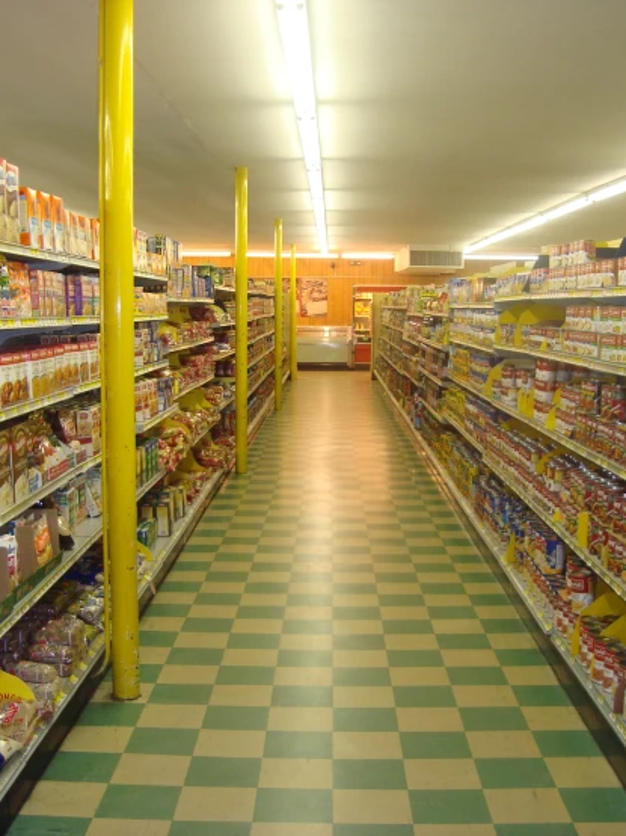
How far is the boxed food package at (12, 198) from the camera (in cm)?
321.9
